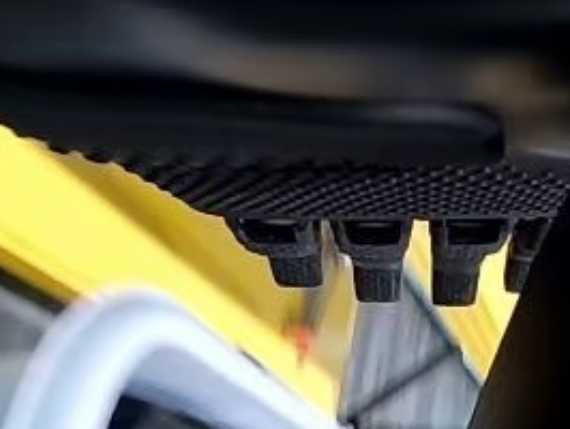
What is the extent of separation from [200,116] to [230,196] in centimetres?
2.6

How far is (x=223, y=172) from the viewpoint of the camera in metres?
0.085

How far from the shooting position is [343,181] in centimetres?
8.4

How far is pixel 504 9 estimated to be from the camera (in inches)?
1.95

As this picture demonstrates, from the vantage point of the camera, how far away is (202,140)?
70 millimetres

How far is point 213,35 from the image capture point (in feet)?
0.191

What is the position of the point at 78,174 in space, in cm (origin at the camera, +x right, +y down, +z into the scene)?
(-18.5, -3.0, 67.6)

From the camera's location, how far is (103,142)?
0.237ft

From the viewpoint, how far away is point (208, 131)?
68 mm

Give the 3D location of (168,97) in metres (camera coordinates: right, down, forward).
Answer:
(-0.010, -0.010, 0.067)

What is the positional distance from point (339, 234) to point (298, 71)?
0.257ft

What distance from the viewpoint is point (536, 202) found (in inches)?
3.20

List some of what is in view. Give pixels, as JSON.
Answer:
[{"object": "box wall", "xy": [236, 378]}]

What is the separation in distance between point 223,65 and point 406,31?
0.64 inches

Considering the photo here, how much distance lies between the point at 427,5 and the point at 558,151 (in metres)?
0.020
